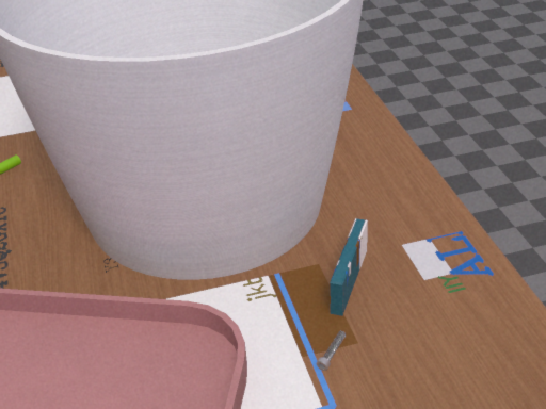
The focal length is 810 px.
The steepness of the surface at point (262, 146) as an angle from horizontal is 80 degrees.
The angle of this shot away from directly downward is 53 degrees.
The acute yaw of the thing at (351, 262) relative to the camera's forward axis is 21 degrees.
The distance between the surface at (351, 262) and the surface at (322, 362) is 5.8 cm.
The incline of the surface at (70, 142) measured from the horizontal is 80 degrees.
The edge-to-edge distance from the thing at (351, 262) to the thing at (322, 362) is 1.4 cm.
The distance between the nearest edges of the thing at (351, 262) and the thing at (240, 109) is 2.6 cm.
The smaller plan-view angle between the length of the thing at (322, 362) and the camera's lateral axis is 62 degrees.
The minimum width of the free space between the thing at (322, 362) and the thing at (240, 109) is 6.7 cm.
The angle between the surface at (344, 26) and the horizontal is 83 degrees.
